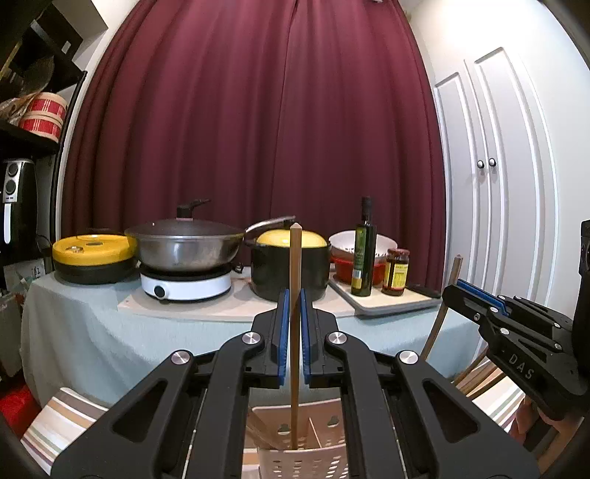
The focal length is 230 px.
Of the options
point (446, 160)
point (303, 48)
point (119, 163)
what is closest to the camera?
point (119, 163)

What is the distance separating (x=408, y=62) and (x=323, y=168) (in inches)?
30.57

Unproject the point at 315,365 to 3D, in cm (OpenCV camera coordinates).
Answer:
(0.7, 4.3, 6.9)

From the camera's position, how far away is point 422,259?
85.9 centimetres

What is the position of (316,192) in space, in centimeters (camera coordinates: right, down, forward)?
(8.9, -18.7, 92.0)

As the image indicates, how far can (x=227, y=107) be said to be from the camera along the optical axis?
0.795 metres

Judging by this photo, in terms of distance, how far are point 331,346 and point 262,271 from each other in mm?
496

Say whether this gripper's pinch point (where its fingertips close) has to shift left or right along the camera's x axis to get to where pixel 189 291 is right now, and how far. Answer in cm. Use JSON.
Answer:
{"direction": "left", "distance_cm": 23.4}

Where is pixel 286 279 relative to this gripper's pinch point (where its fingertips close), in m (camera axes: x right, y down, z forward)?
(-0.020, 0.065, 0.413)

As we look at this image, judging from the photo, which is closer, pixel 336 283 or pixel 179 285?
pixel 179 285

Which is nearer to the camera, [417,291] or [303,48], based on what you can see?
[417,291]

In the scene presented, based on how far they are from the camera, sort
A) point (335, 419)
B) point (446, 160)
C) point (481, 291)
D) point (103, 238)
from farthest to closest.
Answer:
point (446, 160)
point (103, 238)
point (335, 419)
point (481, 291)

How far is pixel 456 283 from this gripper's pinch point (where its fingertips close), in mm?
131

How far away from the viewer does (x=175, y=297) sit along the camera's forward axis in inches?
17.46

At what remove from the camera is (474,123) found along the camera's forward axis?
27.78 inches

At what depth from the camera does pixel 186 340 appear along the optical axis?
380mm

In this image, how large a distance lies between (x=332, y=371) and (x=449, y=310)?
672 mm

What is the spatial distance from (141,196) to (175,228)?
0.481 metres

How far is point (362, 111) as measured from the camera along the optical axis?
2.923ft

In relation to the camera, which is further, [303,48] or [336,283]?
[303,48]

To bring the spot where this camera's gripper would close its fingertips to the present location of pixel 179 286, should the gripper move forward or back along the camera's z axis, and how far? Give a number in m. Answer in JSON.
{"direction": "forward", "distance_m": 0.315}

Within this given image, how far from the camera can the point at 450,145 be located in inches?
34.99

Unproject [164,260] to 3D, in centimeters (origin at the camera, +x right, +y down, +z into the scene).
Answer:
(-28.1, 4.8, 43.0)

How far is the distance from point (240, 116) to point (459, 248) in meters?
1.154

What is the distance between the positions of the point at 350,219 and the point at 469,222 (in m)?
0.577

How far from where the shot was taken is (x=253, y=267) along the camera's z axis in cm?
58.1

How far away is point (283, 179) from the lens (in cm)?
88.3
